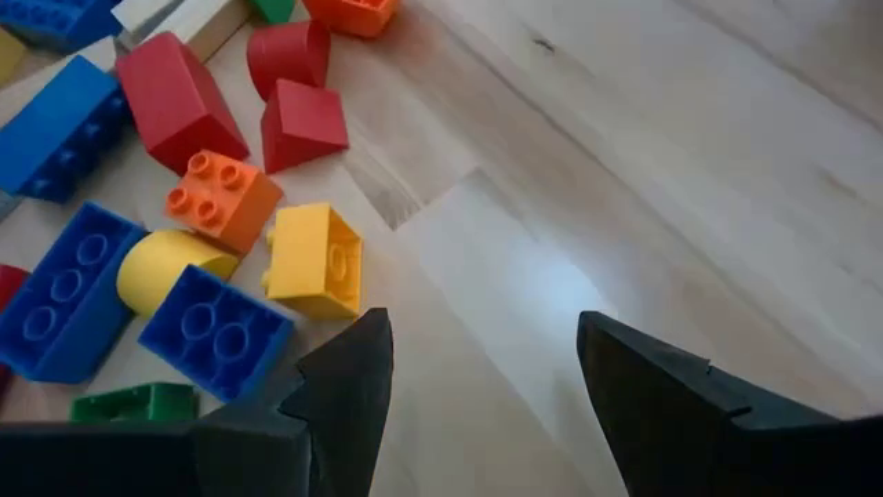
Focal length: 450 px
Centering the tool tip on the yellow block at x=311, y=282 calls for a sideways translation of 5.4 cm left.
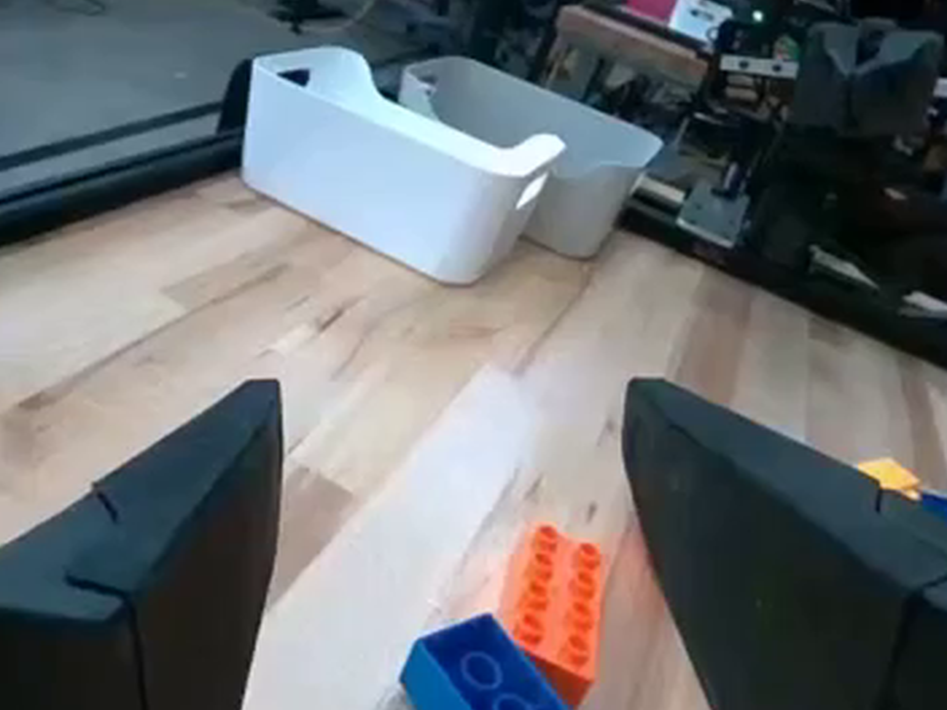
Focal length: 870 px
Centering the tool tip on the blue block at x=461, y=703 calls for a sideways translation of 1.5 cm right.
